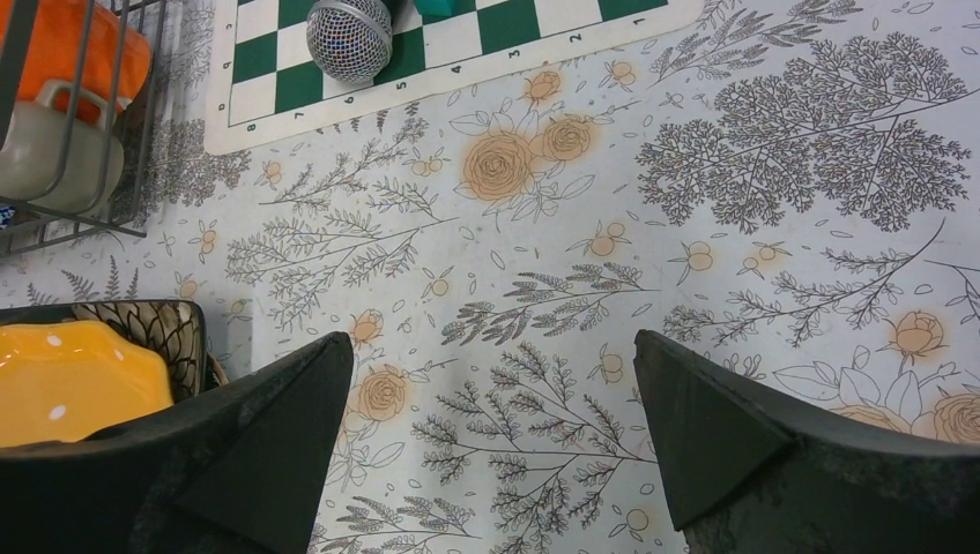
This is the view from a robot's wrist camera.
which way to nudge the arm for the orange white-dotted plate near column 83, row 381, left or right
Answer:
left
How far would the fingers have to move in a straight line to touch the rack near column 29, row 231? I need it in mm. Leave out the unit.
Answer:
415
Along the direction of approach, how far does the orange white-dotted plate near column 83, row 381 lie ahead of the tips? I need it in mm. Leave out the unit.
Answer:
48
